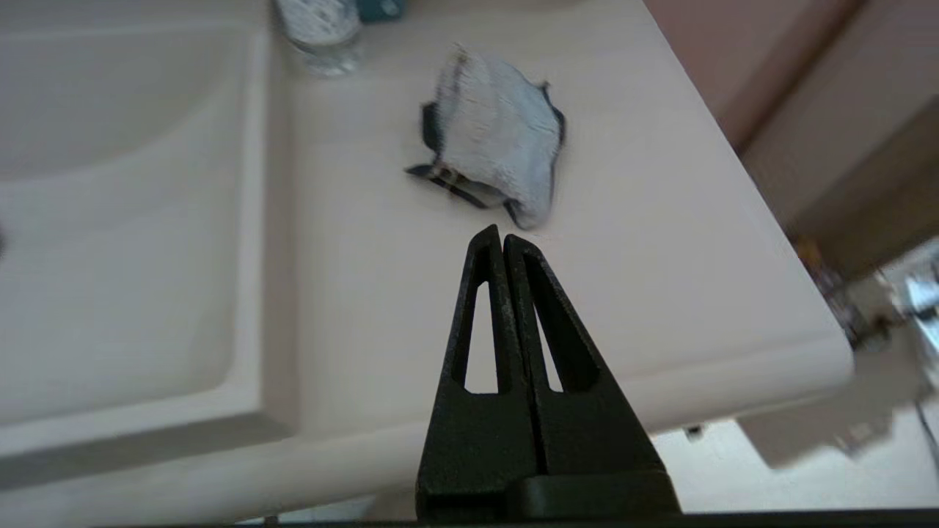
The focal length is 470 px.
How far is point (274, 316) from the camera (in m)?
0.28
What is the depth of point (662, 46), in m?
0.47
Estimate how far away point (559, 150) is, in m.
0.40
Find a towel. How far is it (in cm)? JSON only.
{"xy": [494, 139], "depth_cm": 32.0}
